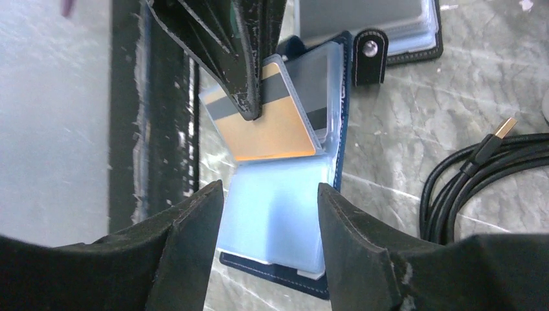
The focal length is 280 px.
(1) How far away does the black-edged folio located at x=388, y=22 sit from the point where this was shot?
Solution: 8 in
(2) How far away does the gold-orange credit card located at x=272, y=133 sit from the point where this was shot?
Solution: 7 in
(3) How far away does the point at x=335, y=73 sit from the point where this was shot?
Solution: 7 in
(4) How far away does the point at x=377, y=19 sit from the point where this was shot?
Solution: 8 in
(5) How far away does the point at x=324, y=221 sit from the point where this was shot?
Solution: 5 in
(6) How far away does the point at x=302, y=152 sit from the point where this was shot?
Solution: 6 in
